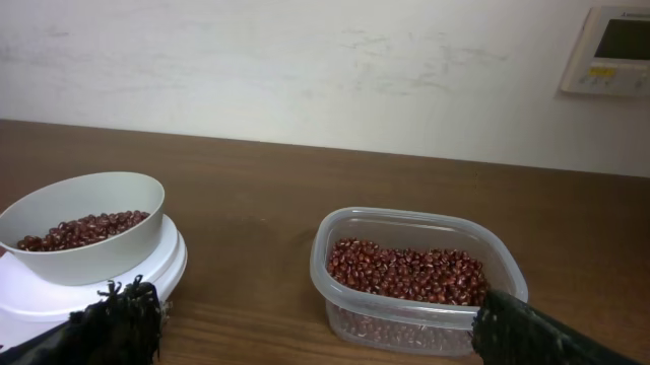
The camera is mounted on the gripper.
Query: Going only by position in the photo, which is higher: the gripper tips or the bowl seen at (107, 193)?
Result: The bowl seen at (107, 193) is higher in the photo.
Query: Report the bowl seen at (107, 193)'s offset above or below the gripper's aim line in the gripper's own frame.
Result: Go 7.5 cm down.
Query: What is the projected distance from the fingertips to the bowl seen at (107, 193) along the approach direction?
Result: 22.0 cm.
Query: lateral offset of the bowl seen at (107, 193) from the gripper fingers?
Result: 21.7 cm left, more or less.
